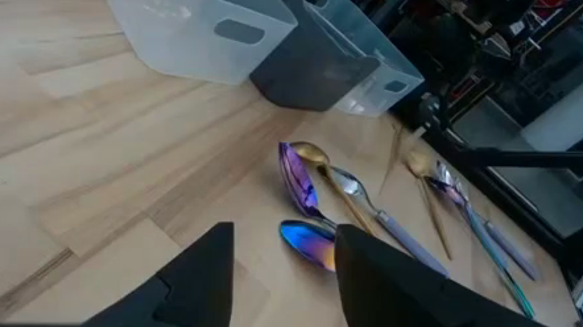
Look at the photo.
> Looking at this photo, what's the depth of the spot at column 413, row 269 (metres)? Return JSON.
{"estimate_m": 0.080}
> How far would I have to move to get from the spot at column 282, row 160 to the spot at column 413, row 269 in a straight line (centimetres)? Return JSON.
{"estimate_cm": 26.2}
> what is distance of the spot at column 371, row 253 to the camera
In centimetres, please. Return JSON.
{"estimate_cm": 8.7}
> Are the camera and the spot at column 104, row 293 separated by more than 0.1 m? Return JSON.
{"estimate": true}
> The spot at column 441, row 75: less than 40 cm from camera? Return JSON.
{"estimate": false}
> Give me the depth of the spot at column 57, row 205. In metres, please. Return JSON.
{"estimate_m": 0.212}
